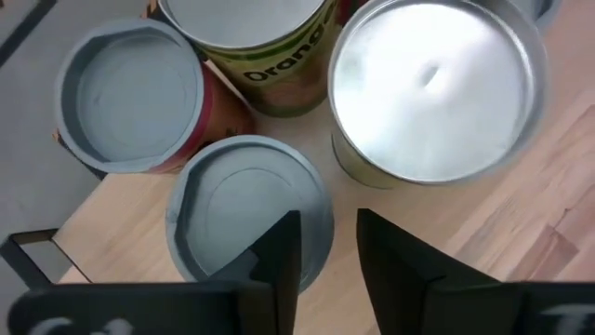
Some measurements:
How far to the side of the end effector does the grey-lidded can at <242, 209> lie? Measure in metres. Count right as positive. -0.032
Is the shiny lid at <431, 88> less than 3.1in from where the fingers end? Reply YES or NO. YES.
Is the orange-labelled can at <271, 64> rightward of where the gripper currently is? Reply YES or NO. NO.
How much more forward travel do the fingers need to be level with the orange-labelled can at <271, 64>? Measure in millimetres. 29
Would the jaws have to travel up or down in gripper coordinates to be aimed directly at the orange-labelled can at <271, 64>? up
